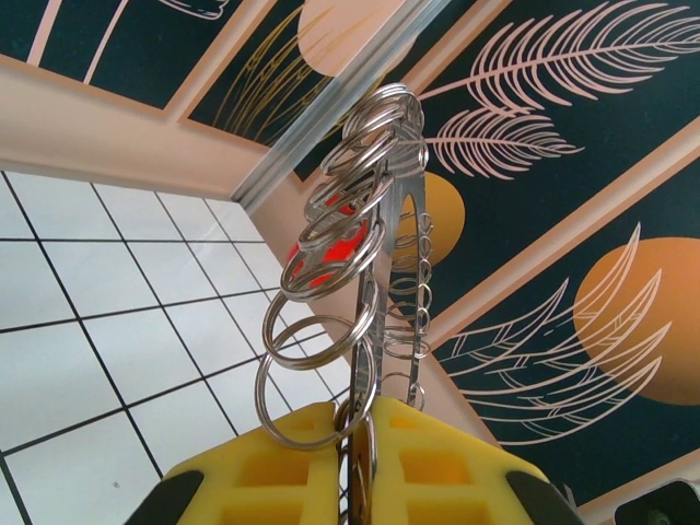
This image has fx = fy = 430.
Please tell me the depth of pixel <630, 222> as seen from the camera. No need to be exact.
0.60 m
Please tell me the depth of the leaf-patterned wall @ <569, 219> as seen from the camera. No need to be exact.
0.64 m
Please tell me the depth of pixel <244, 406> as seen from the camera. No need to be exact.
0.50 m
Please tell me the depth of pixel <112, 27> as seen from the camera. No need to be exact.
0.46 m
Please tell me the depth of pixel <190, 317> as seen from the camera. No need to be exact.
0.53 m
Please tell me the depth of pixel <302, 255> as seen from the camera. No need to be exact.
0.09 m
